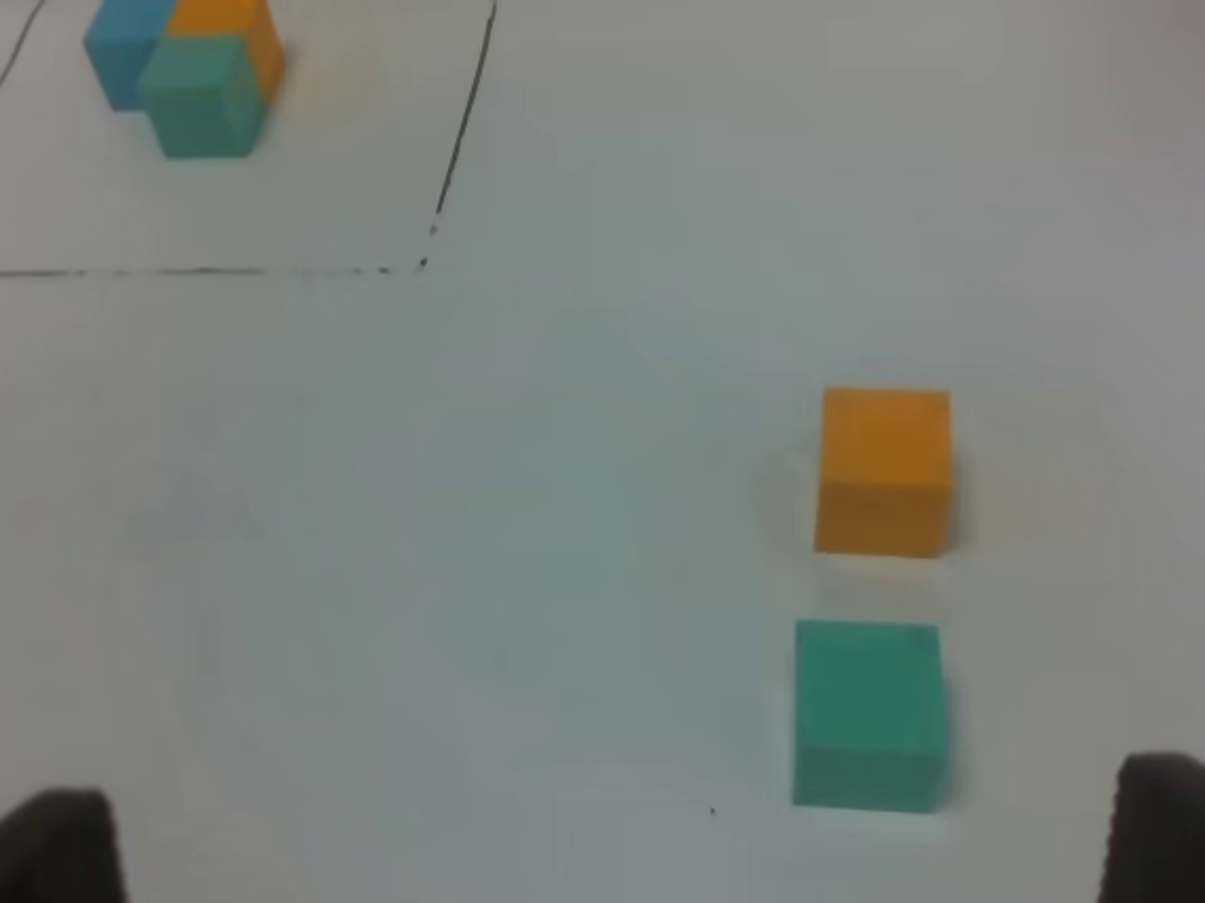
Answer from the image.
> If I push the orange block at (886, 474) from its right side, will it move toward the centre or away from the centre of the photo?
toward the centre
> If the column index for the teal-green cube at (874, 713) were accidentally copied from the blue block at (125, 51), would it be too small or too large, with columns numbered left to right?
too small
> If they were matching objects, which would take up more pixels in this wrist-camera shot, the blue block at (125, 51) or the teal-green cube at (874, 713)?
the teal-green cube
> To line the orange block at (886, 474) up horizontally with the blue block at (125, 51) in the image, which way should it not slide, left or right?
right
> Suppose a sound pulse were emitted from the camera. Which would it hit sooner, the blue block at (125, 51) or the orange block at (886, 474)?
the orange block
